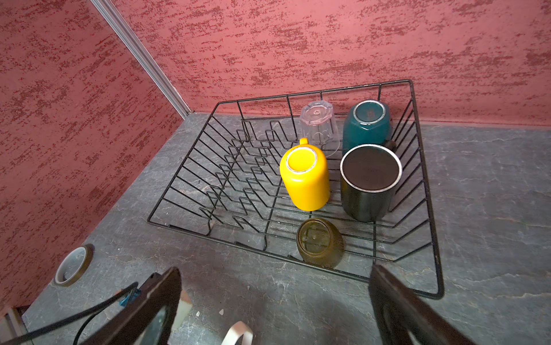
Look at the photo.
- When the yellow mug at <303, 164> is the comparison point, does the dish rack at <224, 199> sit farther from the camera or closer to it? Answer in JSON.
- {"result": "farther"}
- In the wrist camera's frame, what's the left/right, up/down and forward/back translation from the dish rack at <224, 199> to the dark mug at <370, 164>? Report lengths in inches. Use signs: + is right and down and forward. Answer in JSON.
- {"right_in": 10.3, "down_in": -3.1, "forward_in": -8.2}
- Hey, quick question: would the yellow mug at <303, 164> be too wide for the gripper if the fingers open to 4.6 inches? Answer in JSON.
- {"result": false}
